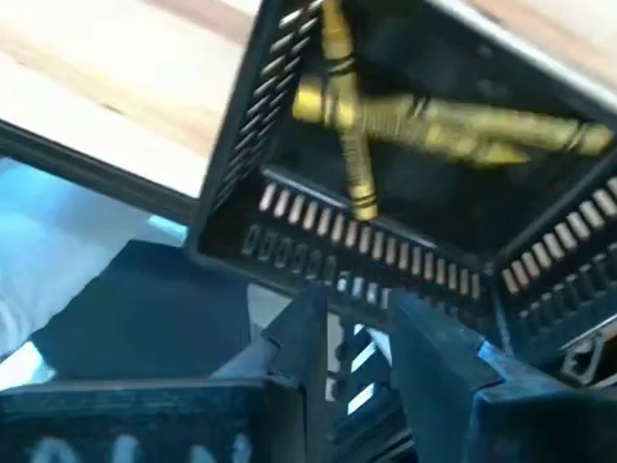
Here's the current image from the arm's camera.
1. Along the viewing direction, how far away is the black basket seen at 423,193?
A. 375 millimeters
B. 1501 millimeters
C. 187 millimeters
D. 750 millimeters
C
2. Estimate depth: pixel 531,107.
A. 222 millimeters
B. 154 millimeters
B
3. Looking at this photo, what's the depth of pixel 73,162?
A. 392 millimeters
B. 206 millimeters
B
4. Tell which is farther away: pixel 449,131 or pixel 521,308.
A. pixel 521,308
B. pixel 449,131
A
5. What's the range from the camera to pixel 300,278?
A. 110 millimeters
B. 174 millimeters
B
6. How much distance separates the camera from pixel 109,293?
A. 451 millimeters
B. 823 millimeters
B
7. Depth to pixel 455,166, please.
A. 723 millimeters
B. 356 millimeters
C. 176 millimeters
C
